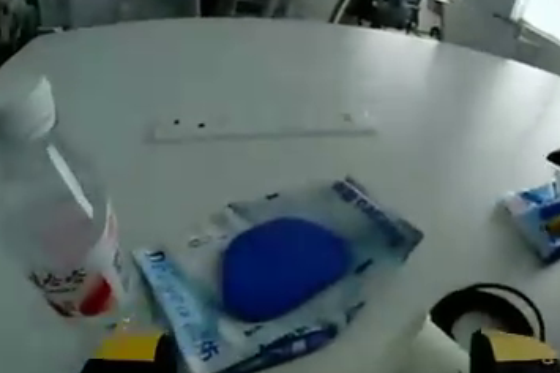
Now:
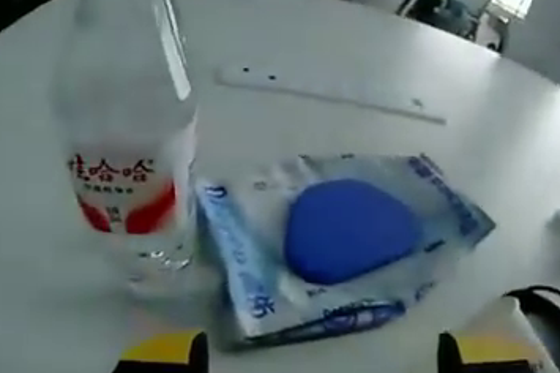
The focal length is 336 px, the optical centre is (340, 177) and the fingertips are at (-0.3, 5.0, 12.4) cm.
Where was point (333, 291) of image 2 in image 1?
[269, 326]
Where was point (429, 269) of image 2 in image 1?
[360, 289]
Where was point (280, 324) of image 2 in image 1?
[223, 364]
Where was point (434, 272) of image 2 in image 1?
[364, 292]
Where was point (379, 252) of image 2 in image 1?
[310, 282]
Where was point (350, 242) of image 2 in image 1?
[281, 278]
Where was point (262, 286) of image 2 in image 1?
[206, 332]
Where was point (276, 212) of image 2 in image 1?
[212, 264]
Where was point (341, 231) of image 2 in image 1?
[271, 271]
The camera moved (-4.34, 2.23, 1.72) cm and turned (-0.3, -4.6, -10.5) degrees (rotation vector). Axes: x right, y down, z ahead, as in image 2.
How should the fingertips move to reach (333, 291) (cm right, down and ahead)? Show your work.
Match in image 1: (269, 326)
Lens distortion: too large to triangulate
Estimated depth ≈ 19.3 cm
Right of the camera ≈ -0.4 cm
Down from the camera ≈ 6.8 cm
Offset = (right, down, depth) - fingertips = (-0.4, 6.8, 19.3) - (-0.3, 5.0, 12.4) = (-0.1, 1.8, 6.9) cm
Between the fingers? no
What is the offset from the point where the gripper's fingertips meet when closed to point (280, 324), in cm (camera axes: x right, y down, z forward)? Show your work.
Match in image 1: (223, 364)
Lens distortion: too large to triangulate
Estimated depth ≈ 16.9 cm
Right of the camera ≈ -3.3 cm
Down from the camera ≈ 8.0 cm
Offset = (right, down, depth) - fingertips = (-3.3, 8.0, 16.9) - (-0.3, 5.0, 12.4) = (-3.0, 3.0, 4.5) cm
Between the fingers? no
